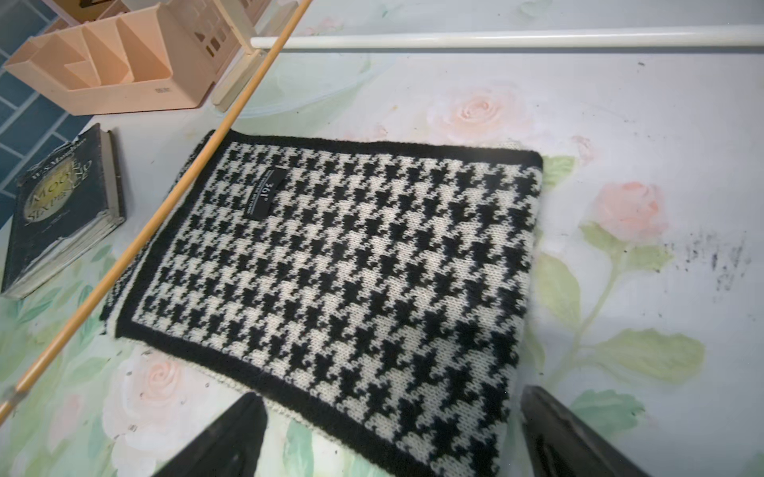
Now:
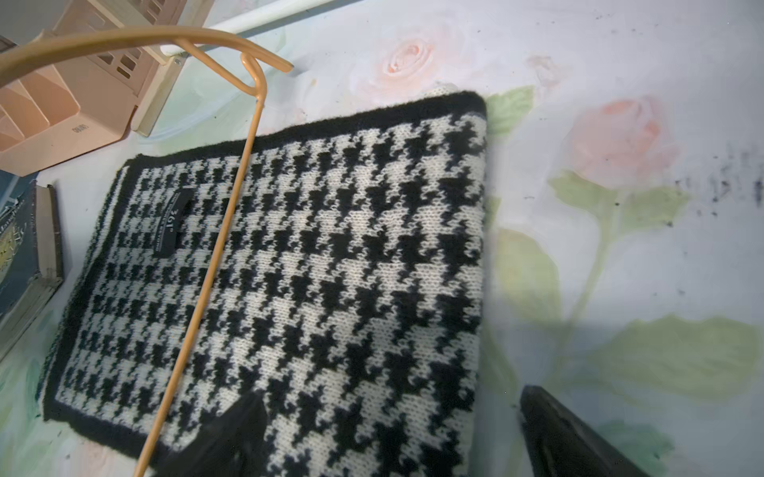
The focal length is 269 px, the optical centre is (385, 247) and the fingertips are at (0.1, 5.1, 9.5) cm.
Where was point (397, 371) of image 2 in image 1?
[465, 334]
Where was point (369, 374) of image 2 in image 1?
[443, 334]
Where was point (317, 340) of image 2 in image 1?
[401, 304]
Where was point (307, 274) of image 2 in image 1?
[394, 256]
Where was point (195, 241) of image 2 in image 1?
[287, 212]
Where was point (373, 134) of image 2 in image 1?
[457, 164]
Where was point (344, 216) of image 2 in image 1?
[428, 219]
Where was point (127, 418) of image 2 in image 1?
[216, 342]
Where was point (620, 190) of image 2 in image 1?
[628, 243]
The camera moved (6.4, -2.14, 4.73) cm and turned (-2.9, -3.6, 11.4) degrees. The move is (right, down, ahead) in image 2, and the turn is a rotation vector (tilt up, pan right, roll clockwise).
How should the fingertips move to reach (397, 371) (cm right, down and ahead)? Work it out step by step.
Match in image 1: (465, 334)
Lens distortion: small
Without the rotation = (465, 334) rotated by (2.9, 3.6, -11.4) degrees = (497, 302)
Parallax in x = 497 - 397 = 100 px
Pixels from centre = 497 - 385 = 112 px
Depth = (focal length * move right - pixels from centre * move ahead) / parallax = (269 * 6.4 - 112 * 4.73) / 100 = (1721.6 - 529.76) / 100 = 1191.84 / 100 = 11.9 cm
Right of the camera ~ 0.5 cm
Down from the camera ~ 5.1 cm
From the fingertips = (right, down, depth) - fingertips = (0.5, 5.1, 11.9) - (0.1, 5.1, 9.5) = (0.4, 0.0, 2.4) cm
Between the fingers? no
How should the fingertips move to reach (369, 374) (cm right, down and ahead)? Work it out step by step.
Match in image 1: (443, 334)
Lens distortion: small
Without the rotation = (443, 334) rotated by (2.9, 3.6, -11.4) degrees = (475, 306)
Parallax in x = 475 - 369 = 106 px
Pixels from centre = 475 - 385 = 90 px
Depth = (focal length * move right - pixels from centre * move ahead) / parallax = (269 * 6.4 - 90 * 4.73) / 106 = (1721.6 - 425.7) / 106 = 1295.9 / 106 = 12.2 cm
Right of the camera ~ -0.7 cm
Down from the camera ~ 5.4 cm
From the fingertips = (right, down, depth) - fingertips = (-0.7, 5.4, 12.2) - (0.1, 5.1, 9.5) = (-0.8, 0.3, 2.7) cm
Between the fingers? no
